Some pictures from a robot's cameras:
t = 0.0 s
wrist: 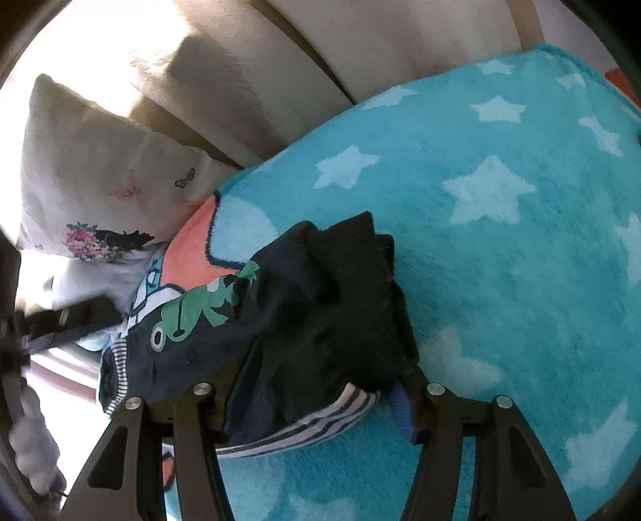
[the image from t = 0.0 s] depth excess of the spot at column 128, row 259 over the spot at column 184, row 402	0.264 m
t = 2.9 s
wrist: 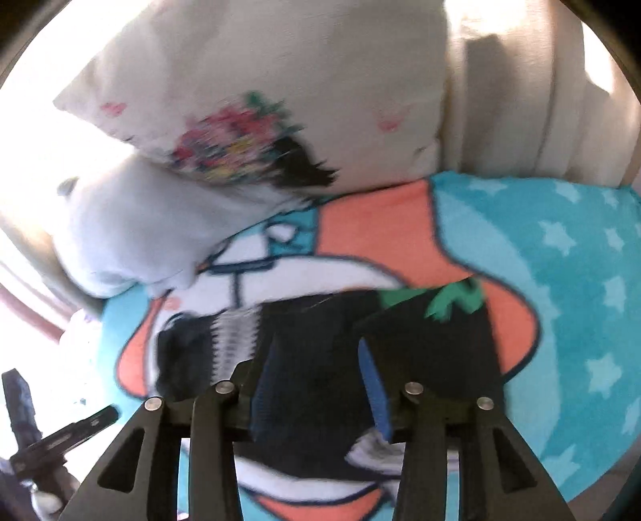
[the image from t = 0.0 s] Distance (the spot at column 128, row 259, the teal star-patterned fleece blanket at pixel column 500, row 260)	0.471 m
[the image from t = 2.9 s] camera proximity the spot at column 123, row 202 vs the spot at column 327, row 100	The spot at column 327, row 100
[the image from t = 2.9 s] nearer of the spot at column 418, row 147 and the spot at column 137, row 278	The spot at column 418, row 147
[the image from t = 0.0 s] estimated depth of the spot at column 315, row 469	0.102 m
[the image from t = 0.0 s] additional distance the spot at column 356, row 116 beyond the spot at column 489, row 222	0.099 m
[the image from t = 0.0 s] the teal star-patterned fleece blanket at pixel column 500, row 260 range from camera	0.097 m
